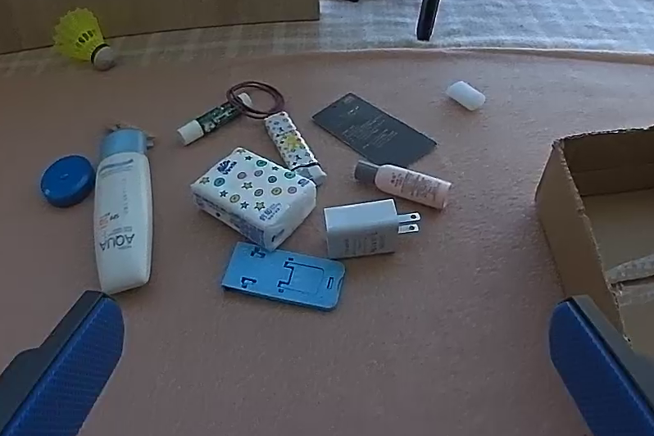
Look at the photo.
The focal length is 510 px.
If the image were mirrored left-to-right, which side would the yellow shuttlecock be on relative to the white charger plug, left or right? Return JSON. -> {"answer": "right"}
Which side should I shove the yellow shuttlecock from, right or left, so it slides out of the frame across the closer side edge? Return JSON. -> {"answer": "right"}
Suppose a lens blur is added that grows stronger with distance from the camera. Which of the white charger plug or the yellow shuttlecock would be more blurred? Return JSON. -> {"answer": "the yellow shuttlecock"}
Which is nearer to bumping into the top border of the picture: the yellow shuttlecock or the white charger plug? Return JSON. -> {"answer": "the yellow shuttlecock"}
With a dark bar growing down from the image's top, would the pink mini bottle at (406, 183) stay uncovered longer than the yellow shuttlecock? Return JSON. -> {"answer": "yes"}
